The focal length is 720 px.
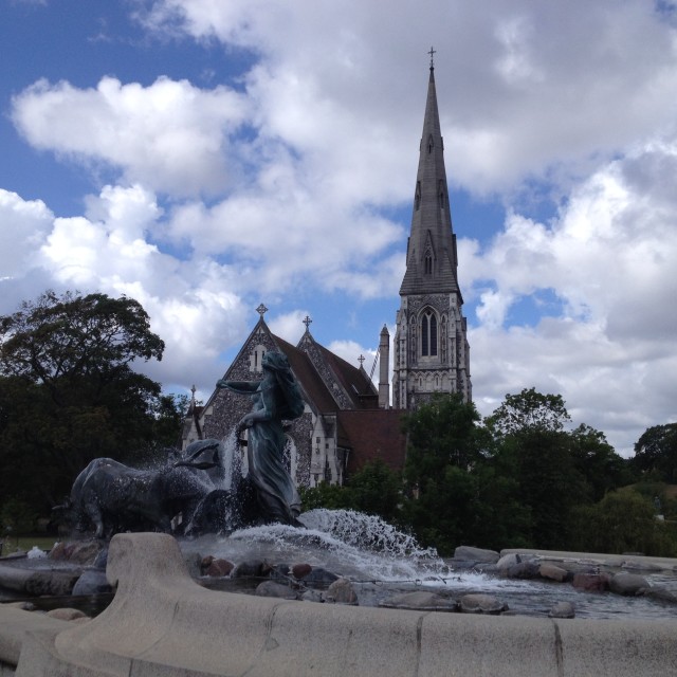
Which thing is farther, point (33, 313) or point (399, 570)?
point (33, 313)

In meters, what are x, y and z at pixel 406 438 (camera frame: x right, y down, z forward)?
(3.45, 5.05, 36.41)

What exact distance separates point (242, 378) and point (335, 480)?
802cm

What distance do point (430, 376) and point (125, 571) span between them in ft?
166

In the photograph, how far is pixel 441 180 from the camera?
60344 mm

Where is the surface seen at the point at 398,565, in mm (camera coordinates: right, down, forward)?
(790, 3000, 9523)

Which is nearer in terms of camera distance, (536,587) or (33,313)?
(536,587)

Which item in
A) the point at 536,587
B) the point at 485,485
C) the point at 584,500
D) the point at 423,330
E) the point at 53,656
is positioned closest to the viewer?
the point at 53,656

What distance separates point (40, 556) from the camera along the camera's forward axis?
41.1 feet

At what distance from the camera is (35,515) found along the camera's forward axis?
30.2m

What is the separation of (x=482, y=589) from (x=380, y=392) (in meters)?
44.1

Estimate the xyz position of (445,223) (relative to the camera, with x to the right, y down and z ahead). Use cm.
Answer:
(891, -952, 5975)

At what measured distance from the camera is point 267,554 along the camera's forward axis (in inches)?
358

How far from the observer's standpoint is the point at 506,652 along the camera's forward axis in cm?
290

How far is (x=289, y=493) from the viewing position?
1209 centimetres

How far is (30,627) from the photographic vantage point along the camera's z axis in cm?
418

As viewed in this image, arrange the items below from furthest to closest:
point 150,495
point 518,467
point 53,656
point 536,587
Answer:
1. point 518,467
2. point 150,495
3. point 536,587
4. point 53,656

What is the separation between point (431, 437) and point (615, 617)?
60.5 ft

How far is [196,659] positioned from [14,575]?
462 centimetres

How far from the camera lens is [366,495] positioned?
886 inches

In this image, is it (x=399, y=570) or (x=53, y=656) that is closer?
(x=53, y=656)

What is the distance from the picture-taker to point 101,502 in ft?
36.6

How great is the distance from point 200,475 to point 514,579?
5360 mm
